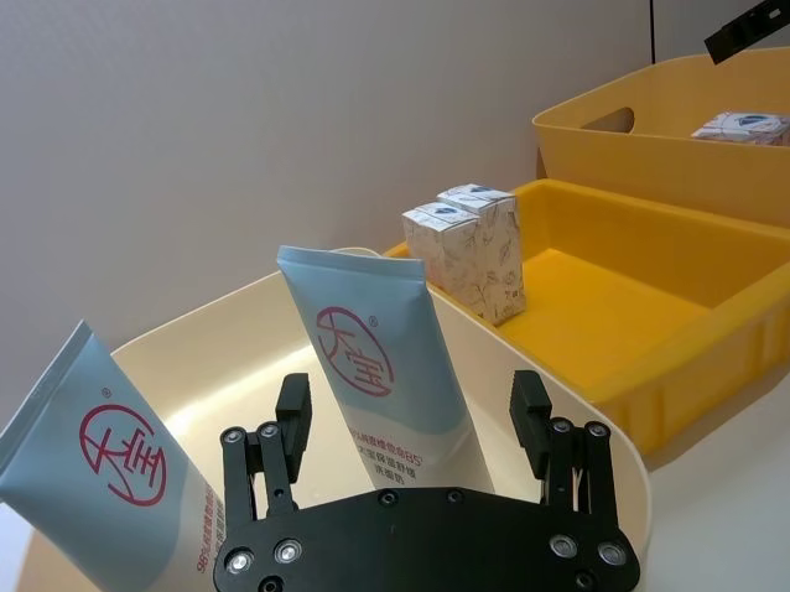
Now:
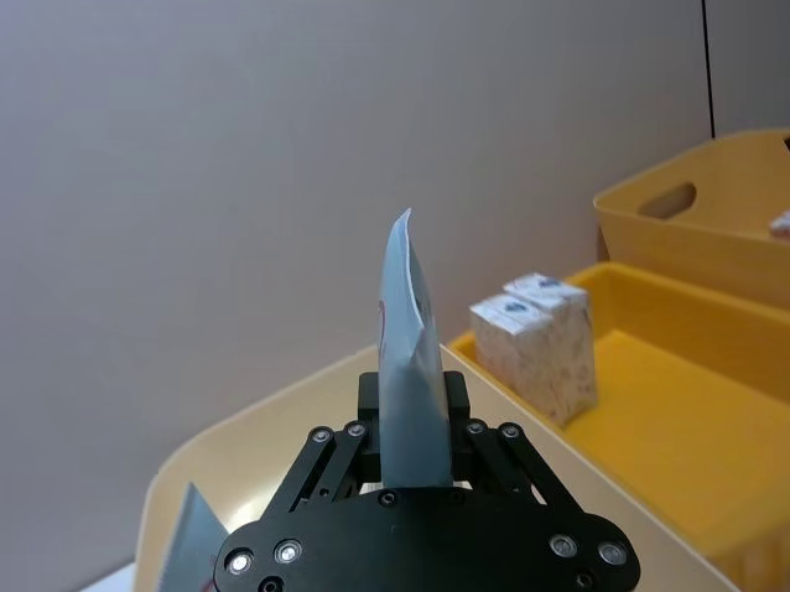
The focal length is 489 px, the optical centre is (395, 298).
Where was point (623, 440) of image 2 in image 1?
[546, 339]
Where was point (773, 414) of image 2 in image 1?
[682, 311]
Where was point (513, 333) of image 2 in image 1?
[439, 232]
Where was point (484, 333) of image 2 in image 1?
[415, 238]
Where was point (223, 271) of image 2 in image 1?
[147, 171]
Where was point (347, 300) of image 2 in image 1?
[281, 208]
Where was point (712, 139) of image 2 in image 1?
[652, 65]
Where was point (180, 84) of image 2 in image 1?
out of view
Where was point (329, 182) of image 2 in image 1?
[259, 81]
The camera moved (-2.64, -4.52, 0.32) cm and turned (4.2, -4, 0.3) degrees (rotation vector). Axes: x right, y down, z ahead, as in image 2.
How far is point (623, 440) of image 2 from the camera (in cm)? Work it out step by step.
In image 1: (546, 339)
Lens distortion: small
Corrected for the turn = (546, 339) rotated by (-4.2, 4, -0.3) degrees = (586, 376)
Shift in y = 376 - 440 = -64 px
Pixels from centre = 376 - 298 = 78 px
Depth = (focal length * move down - pixels from centre * move ahead) / shift = (489 * (-4.52) - 78 * 0.32) / (-64) = (-2210.28 - 24.96) / (-64) = -2235.24 / (-64) = 34.9 cm
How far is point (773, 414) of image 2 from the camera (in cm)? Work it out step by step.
In image 1: (682, 311)
Lens distortion: small
Corrected for the turn = (682, 311) rotated by (-4.2, 4, -0.3) degrees = (732, 347)
Shift in y = 347 - 414 = -67 px
Pixels from centre = 347 - 298 = 49 px
Depth = (focal length * move down - pixels from centre * move ahead) / shift = (489 * (-4.52) - 49 * 0.32) / (-67) = (-2210.28 - 15.68) / (-67) = -2225.96 / (-67) = 33.2 cm
